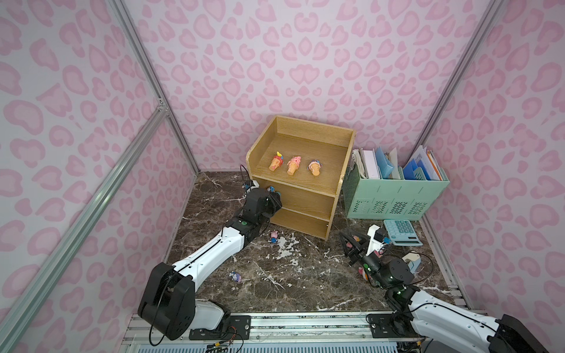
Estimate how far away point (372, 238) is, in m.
0.654
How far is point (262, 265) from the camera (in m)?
0.895
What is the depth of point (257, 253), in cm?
92.9
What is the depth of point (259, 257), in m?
0.915
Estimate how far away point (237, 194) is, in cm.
113.9
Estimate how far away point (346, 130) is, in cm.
80.8
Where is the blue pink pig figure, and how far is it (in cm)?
(274, 234), 95.3 cm
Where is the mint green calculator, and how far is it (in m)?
(402, 232), 0.962 m
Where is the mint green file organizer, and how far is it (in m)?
(365, 198), 0.909 m
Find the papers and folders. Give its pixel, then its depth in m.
(374, 163), 0.881 m
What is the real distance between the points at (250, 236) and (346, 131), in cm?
50.6
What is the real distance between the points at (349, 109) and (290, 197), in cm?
49.6
